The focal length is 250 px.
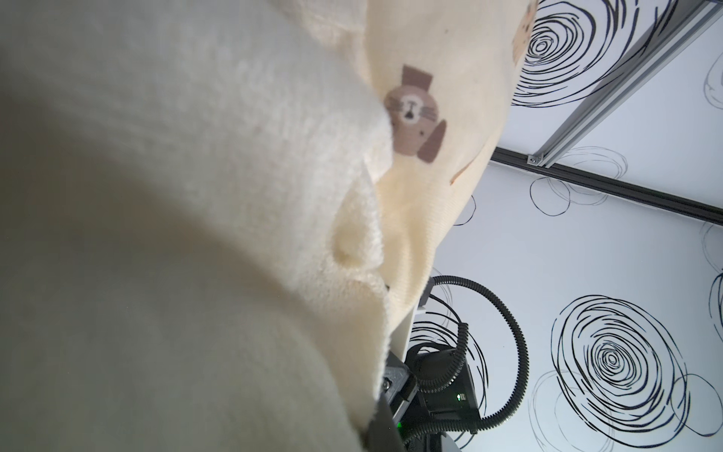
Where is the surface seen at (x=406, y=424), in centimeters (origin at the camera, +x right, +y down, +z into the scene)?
(5.1, 20.0, 27.1)

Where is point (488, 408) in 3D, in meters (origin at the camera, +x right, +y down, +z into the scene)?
(0.313, 0.412, 0.609)

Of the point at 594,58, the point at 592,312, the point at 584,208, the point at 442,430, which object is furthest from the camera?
the point at 584,208

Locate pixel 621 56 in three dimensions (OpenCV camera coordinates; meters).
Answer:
(0.492, -0.299, 0.473)

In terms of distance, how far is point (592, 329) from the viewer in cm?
65.1

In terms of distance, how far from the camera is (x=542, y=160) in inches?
29.54

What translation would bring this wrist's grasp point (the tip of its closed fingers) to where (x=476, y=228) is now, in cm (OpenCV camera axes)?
(34.7, -4.5, 65.2)

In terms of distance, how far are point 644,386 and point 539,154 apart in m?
0.60

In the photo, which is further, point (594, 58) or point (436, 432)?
point (594, 58)

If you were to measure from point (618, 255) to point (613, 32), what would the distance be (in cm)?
54.7

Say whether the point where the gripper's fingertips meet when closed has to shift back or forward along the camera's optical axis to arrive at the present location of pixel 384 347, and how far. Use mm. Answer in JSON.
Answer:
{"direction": "back", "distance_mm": 19}

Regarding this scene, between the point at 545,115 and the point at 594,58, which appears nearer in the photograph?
the point at 594,58

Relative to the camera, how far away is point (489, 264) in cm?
71.4

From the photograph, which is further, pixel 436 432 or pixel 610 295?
pixel 610 295

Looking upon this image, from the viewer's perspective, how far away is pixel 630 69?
18.69 inches

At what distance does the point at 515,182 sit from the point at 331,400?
891mm

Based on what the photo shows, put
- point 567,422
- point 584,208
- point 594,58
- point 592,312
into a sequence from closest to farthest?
point 594,58
point 567,422
point 592,312
point 584,208

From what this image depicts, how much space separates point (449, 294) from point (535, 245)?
0.29 meters

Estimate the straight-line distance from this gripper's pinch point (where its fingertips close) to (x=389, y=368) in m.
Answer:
0.14

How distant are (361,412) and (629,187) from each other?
3.434ft

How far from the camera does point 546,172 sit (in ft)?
2.53

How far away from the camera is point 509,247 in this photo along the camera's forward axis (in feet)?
2.38

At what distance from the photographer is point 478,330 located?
26.10 inches

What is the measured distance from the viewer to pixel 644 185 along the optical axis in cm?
72.8

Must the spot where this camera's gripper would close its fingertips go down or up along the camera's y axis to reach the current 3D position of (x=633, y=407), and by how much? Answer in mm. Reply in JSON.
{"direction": "down", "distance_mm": 353}

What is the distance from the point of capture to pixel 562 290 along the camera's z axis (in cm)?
68.4

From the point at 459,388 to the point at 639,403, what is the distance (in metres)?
0.69
